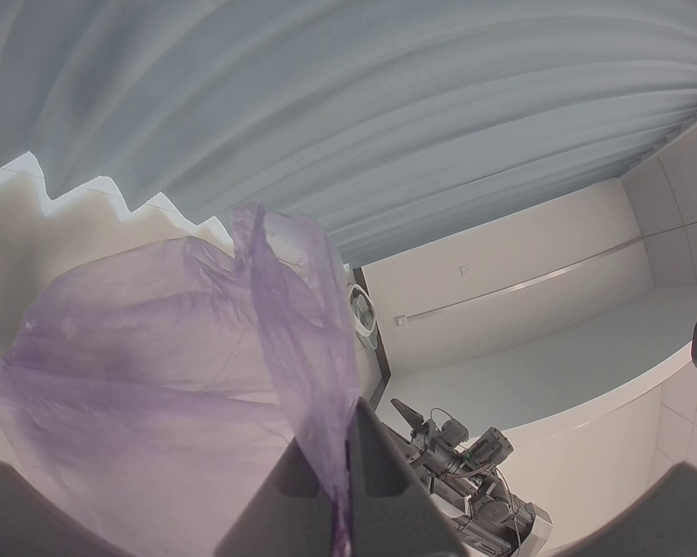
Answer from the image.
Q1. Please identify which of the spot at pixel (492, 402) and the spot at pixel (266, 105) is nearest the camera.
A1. It's the spot at pixel (266, 105).

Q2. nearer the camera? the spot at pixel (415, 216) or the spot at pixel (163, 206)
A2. The nearer one is the spot at pixel (163, 206).

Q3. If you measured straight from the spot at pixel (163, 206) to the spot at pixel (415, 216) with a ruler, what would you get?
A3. Approximately 104.8cm.

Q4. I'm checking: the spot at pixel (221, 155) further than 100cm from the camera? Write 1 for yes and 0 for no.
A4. 0

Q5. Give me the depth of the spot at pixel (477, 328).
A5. It's 198.0cm away.

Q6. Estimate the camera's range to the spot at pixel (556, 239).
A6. Around 171.2cm.

